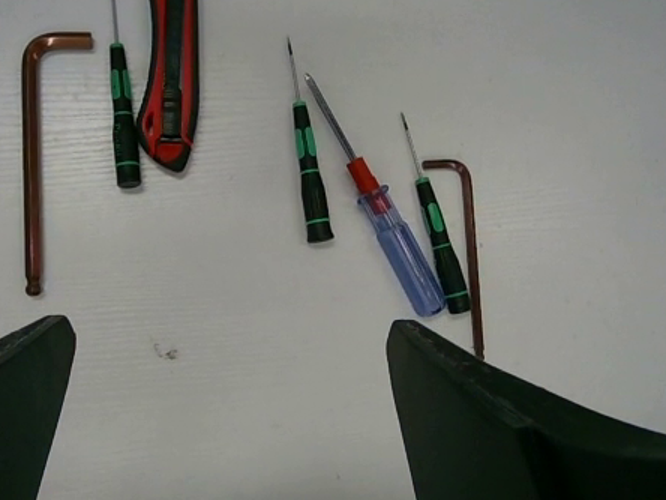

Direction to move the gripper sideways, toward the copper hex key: left.
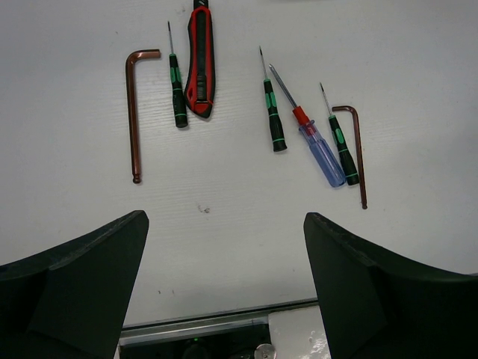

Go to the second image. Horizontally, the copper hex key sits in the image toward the left.
